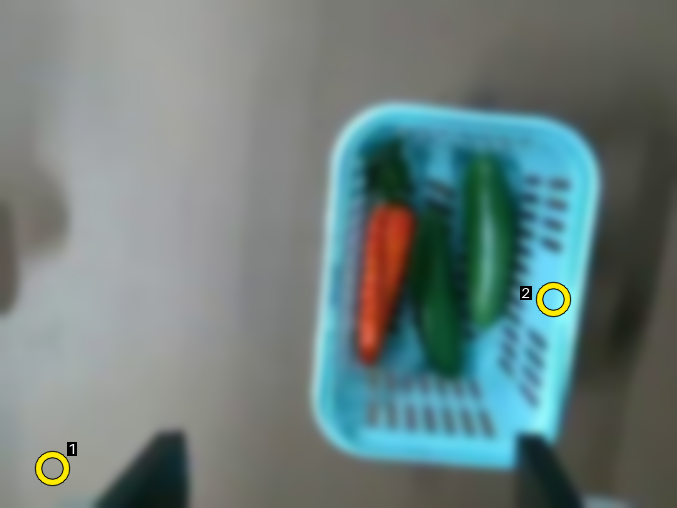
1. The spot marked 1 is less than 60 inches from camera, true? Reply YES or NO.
YES
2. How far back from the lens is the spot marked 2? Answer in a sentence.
The depth of the spot marked 2 is 17.3 inches.
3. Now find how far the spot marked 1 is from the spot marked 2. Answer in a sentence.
The direct distance between the spot marked 2 and the spot marked 1 works out to 22.0 inches.
